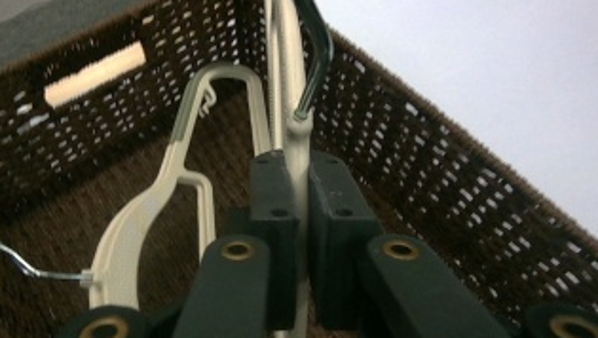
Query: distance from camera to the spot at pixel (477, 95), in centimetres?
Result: About 38.8 cm from the camera.
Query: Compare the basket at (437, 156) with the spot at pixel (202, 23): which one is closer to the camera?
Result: Pretty sure it's the basket at (437, 156).
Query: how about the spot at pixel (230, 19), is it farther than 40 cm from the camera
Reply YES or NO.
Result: NO
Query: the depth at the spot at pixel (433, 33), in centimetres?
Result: It's 42.9 cm away.
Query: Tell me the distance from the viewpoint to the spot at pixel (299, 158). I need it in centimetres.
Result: 10.5 cm.
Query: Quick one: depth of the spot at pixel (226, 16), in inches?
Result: It's roughly 13.2 in from the lens.
